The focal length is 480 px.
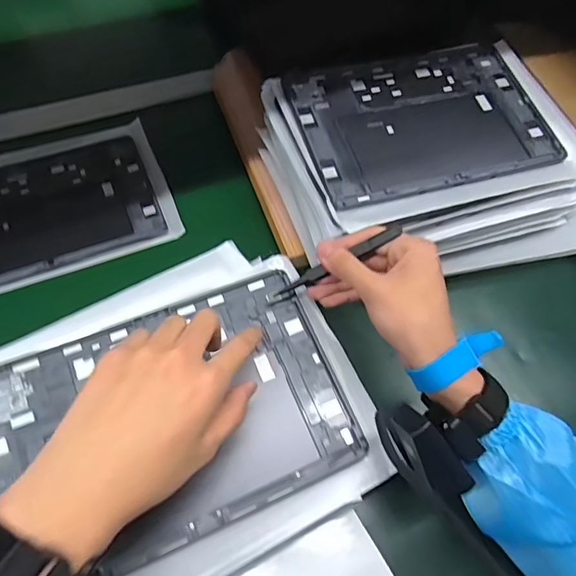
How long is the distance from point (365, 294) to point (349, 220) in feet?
0.300

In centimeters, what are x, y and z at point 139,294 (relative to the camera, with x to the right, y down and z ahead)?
(-12.7, 0.5, 41.5)

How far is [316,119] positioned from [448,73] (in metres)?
0.172

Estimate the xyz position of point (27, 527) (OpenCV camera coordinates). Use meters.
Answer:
(-0.114, 0.105, 0.215)

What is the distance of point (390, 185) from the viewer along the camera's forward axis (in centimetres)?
45.3

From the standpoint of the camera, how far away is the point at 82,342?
382 mm

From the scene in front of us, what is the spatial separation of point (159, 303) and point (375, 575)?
0.895 feet

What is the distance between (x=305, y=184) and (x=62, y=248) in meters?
0.281

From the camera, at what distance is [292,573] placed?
0.384 metres

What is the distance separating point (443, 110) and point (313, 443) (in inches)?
14.15

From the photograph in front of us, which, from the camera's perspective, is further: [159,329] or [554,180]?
[554,180]

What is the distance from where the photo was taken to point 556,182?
1.613ft

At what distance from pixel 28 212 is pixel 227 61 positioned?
332 mm

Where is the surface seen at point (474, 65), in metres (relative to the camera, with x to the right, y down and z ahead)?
(0.209, -0.249, 0.536)

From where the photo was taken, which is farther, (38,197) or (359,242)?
(38,197)

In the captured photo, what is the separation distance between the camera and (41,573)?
212 mm

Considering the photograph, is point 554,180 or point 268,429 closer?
point 268,429

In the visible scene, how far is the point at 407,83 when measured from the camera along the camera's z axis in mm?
513

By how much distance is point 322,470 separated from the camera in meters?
0.361

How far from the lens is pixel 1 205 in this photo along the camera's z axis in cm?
55.8

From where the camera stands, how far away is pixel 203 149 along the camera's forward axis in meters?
0.707

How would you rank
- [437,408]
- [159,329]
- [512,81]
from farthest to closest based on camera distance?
1. [512,81]
2. [437,408]
3. [159,329]

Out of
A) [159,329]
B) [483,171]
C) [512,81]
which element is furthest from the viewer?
[512,81]
